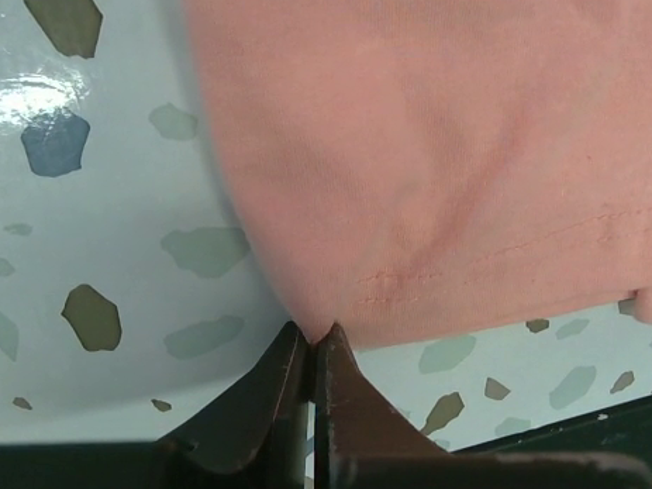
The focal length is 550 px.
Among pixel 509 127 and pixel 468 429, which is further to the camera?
pixel 468 429

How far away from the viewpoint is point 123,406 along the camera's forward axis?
0.495 feet

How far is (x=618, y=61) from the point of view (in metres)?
0.128

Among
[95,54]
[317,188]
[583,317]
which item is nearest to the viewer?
[95,54]

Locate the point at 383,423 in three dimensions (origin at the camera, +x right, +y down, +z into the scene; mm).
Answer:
(9, 26, 81)

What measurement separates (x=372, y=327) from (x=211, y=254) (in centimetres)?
4.8

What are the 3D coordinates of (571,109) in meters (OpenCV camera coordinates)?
(0.059, -0.033, 0.130)

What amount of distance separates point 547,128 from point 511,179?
0.048 ft

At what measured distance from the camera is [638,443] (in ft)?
0.705

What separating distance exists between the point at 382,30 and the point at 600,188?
76 millimetres

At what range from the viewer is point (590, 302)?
164 millimetres

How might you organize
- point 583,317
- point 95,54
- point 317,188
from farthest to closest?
point 583,317
point 317,188
point 95,54

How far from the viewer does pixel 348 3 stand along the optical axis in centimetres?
10.8

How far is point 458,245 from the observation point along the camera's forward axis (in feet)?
0.470

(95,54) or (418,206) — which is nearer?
(95,54)

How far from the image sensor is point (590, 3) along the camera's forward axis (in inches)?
4.66

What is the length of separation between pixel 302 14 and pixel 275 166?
1.25 inches

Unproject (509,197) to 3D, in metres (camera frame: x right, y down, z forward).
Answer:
(0.047, -0.012, 0.139)

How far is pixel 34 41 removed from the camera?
101mm

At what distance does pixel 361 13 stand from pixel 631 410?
18.1 centimetres

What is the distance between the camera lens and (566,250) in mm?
153

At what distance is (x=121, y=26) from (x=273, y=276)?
2.52 inches

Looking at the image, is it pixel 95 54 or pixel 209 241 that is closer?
pixel 95 54
